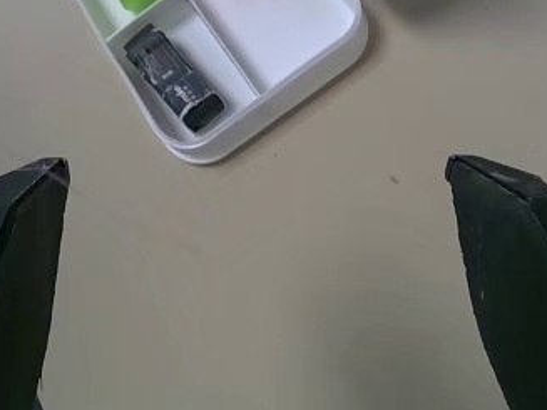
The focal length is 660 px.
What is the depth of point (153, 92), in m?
0.25
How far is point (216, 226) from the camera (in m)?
0.22
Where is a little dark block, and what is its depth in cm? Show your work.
Position in the image: (173, 79)
Endpoints: (156, 95), (191, 63)
Span in the image = sqrt((191 - 156)^2 + (95 - 63)^2) = 47 px
Physical span ≈ 1.7 cm
Depth = focal length * physical span / span in the image = 660 * 1.7 / 47 = 23.9 cm
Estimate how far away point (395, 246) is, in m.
0.20
